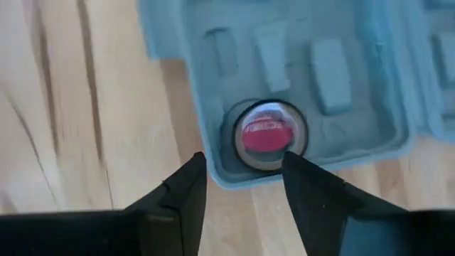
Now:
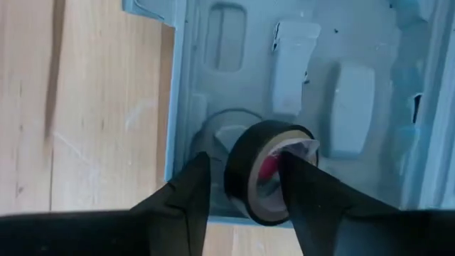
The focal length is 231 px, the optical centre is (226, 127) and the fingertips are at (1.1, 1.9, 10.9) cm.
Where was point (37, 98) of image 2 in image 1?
[89, 137]
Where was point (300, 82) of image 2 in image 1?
[282, 66]
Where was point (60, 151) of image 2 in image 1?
[112, 170]
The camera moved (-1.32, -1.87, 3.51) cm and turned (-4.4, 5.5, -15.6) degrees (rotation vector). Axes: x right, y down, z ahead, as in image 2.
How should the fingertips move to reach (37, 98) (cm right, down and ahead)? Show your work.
In image 1: (89, 137)
Lens distortion: small
With the camera's turn undone = (89, 137) rotated by (4.4, -5.5, 15.6) degrees = (61, 76)
Disparity in x = 61 - 37 = 24 px
Pixels from centre = 61 - 226 = -165 px
Depth = (focal length × move right - pixels from centre × move ahead) / disparity = (231 × (-1.32) - (-165) × 3.51) / 24 = (-304.92 - (-579.15)) / 24 = 274.23 / 24 = 11.4 cm
Right of the camera ≈ -9.5 cm
Down from the camera ≈ -1.4 cm
From the fingertips = (right, down, depth) - fingertips = (-9.5, -1.4, 11.4) - (1.1, 1.9, 10.9) = (-10.6, -3.3, 0.5) cm
Between the fingers? no
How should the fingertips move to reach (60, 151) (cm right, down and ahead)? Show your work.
In image 1: (112, 170)
Lens distortion: small
With the camera's turn undone = (112, 170) rotated by (4.4, -5.5, 15.6) degrees = (79, 117)
Disparity in y = 117 - 151 = -34 px
Pixels from centre = 117 - 127 = -10 px
Depth = (focal length × move down - pixels from centre × move ahead) / disparity = (231 × (-1.87) - (-10) × 3.51) / (-34) = (-431.97 - (-35.1)) / (-34) = -396.87 / (-34) = 11.7 cm
Right of the camera = (x - centre x) × depth / focal length = (60 - 226) × 11.7 / 231 = -8.4 cm
Down from the camera = (y - centre y) × depth / focal length = (151 - 127) × 11.7 / 231 = 1.2 cm
From the fingertips = (right, down, depth) - fingertips = (-8.4, 1.2, 11.7) - (1.1, 1.9, 10.9) = (-9.5, -0.7, 0.8) cm
Between the fingers? no
